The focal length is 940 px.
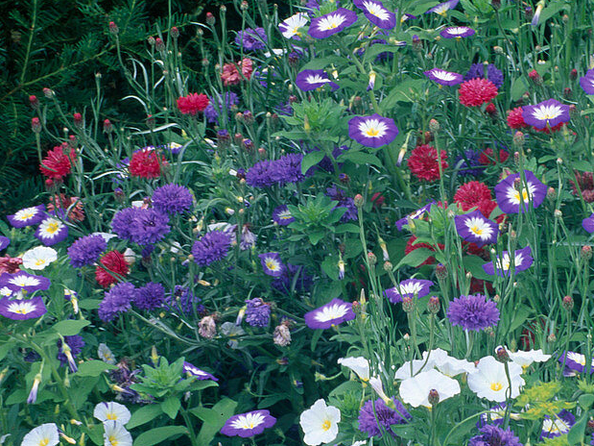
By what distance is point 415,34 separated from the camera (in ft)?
8.26

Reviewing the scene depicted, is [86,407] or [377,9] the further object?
[377,9]

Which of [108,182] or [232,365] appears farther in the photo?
[108,182]

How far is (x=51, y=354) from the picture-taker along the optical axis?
74.6 inches

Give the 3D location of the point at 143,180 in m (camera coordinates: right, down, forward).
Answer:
(-0.41, -0.12, 2.56)

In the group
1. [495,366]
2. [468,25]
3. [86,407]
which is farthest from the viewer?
[468,25]

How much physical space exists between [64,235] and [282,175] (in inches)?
26.2

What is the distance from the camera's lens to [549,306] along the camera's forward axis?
200 centimetres

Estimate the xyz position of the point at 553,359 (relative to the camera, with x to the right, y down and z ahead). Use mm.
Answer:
(478, 256, 1739)

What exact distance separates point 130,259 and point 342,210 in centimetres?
53

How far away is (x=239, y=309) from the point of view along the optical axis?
7.10 feet

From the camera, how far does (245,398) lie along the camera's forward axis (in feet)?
7.28

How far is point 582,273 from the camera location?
186 cm

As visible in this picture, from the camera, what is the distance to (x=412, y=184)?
248 cm

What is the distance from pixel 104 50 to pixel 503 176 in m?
1.63

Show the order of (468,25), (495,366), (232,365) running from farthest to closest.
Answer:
(468,25)
(232,365)
(495,366)

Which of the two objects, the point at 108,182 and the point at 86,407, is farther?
the point at 108,182

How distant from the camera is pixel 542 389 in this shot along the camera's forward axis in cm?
130

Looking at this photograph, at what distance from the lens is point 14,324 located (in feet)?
6.24

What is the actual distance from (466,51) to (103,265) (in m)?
1.22

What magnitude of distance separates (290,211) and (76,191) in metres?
0.79

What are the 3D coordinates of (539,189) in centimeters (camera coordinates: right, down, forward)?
(52, -7, 199)

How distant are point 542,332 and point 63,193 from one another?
1.79 meters
